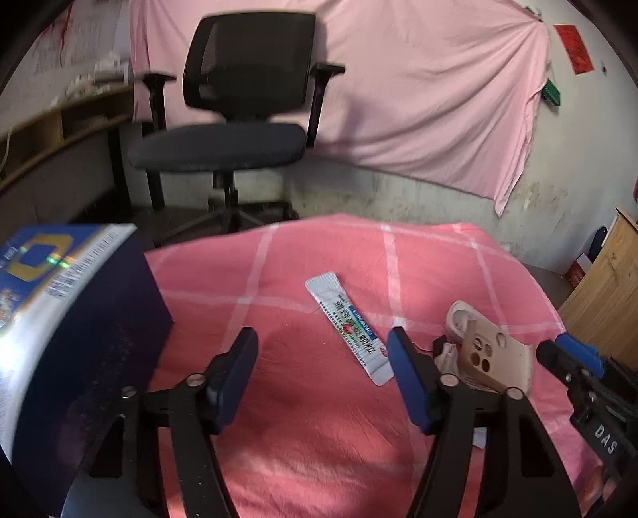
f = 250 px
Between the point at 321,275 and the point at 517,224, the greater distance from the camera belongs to the point at 517,224.
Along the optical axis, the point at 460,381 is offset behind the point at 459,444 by three centimetres.
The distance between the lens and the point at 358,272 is eighteen centimetres.
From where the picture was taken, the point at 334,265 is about nineteen centimetres away.
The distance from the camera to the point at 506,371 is twelve centimetres.
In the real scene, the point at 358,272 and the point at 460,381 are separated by twelve centimetres, point to point.
